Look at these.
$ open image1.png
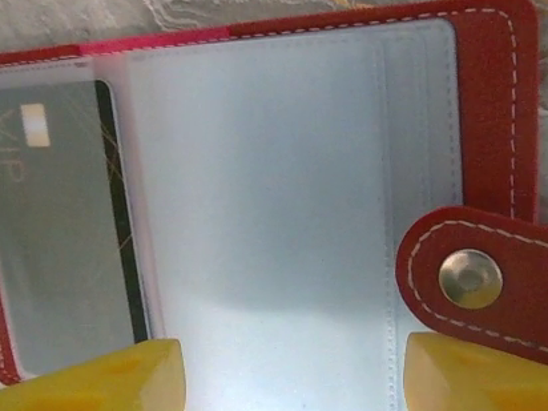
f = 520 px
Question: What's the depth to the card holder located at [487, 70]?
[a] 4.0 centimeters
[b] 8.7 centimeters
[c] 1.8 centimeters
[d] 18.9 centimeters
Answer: b

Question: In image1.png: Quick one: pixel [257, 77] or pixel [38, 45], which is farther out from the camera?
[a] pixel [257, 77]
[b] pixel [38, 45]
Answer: b

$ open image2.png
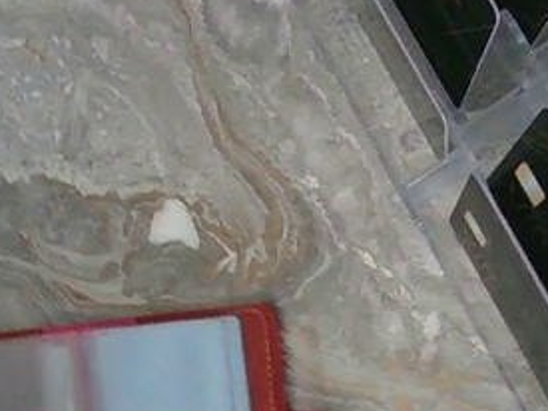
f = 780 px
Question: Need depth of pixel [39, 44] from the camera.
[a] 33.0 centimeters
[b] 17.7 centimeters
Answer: a

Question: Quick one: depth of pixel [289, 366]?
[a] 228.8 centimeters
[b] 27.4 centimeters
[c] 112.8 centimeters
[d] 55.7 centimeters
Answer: b

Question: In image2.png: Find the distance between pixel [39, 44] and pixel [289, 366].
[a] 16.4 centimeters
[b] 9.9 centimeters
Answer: a

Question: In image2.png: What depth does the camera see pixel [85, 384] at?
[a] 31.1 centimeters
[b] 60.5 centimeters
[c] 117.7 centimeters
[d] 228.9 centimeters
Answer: a

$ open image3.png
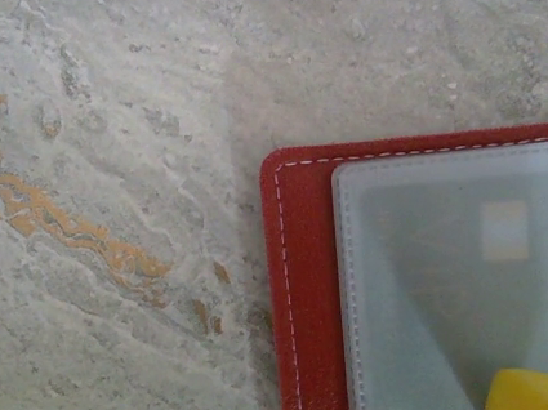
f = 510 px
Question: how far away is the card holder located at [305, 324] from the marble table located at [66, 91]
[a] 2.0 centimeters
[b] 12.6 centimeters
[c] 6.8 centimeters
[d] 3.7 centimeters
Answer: c

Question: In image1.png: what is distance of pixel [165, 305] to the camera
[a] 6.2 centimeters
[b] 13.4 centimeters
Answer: b

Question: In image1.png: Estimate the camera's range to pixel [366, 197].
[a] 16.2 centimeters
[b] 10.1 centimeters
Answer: b

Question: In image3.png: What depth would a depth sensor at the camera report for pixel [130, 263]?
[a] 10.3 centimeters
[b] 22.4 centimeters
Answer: a

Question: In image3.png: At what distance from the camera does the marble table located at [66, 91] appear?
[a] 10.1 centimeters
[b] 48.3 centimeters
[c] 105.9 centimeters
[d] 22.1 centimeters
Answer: a

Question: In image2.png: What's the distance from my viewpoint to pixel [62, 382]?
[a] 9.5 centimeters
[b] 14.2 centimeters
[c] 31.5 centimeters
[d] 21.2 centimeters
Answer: c

